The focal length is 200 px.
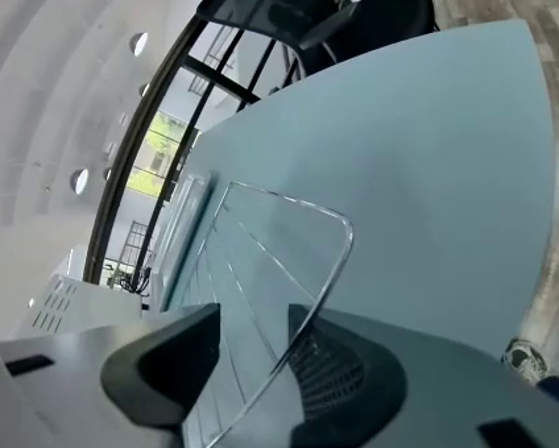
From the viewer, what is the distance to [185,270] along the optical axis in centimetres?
28.6

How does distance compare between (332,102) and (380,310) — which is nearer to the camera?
(380,310)

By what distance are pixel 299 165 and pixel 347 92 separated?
0.069m

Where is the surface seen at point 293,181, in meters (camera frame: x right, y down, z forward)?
(0.011, -0.034, 0.156)

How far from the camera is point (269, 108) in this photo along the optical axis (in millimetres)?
235

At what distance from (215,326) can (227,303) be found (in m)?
0.086

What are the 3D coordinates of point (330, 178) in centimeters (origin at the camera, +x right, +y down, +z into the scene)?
(3.3, -2.9, 12.7)

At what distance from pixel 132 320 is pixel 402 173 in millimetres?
551

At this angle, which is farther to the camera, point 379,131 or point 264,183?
point 264,183

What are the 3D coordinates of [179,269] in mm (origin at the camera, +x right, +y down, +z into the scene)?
(-166, 80, 308)

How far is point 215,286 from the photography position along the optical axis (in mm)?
199

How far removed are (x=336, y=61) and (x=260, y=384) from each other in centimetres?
82.0

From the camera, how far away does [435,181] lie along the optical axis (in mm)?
77

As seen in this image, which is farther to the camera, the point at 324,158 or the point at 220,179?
the point at 220,179

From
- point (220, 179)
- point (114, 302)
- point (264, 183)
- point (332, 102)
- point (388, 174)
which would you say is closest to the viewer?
point (388, 174)

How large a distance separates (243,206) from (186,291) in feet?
0.516

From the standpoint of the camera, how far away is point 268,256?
151mm

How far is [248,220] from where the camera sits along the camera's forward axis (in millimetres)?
190

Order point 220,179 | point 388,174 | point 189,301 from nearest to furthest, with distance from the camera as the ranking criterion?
point 388,174 → point 189,301 → point 220,179

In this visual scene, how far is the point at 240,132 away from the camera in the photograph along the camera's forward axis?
28.9 cm

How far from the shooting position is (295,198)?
0.148 m

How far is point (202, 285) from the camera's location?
224 millimetres

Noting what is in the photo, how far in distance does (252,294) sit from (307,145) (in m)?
0.126
